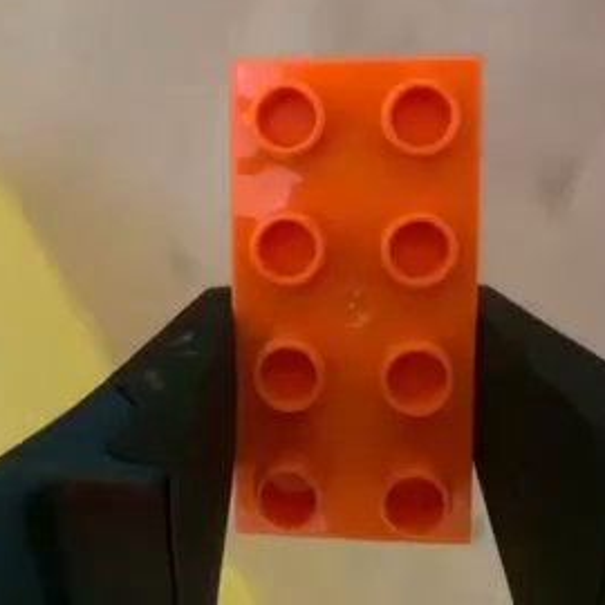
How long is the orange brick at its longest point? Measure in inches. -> 2.5 inches
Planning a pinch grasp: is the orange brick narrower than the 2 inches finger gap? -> Yes
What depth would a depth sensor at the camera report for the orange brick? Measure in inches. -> 3.7 inches
